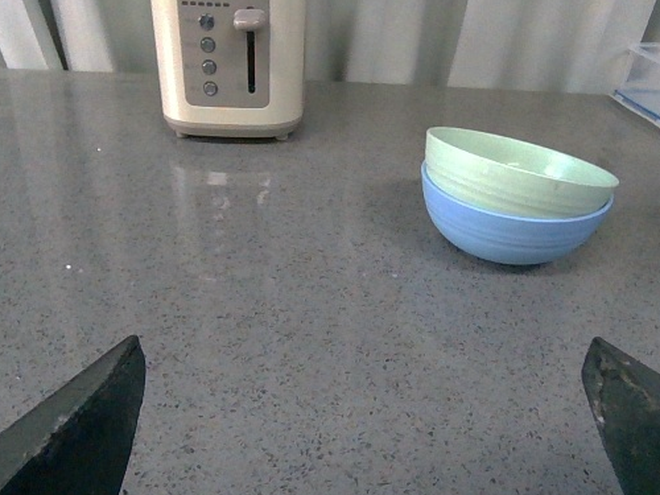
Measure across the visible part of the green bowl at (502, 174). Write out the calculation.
Physical size ≈ 12.3 cm
Opposite edges: (425, 155), (607, 201)
Size in the image = √((607 − 425)² + (201 − 155)²) = 188 px
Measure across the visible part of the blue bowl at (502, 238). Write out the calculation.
Physical size ≈ 11.0 cm
Opposite edges: (426, 206), (588, 236)
Size in the image = √((588 − 426)² + (236 − 206)²) = 165 px
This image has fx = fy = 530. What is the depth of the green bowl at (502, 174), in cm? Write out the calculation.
Depth = focal length × physical size / size in the image = 530 × 12.3 / 188 = 34.7 cm
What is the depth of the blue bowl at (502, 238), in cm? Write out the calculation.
Depth = focal length × physical size / size in the image = 530 × 11.0 / 165 = 35.3 cm
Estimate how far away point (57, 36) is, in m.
0.780
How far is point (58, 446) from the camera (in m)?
0.071
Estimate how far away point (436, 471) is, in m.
0.244
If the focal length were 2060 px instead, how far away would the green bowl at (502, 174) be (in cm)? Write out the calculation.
Depth = focal length × physical size / size in the image = 2060 × 12.3 / 188 = 134.8 cm
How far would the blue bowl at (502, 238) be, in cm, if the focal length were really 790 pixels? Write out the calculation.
Depth = focal length × physical size / size in the image = 790 × 11.0 / 165 = 52.7 cm
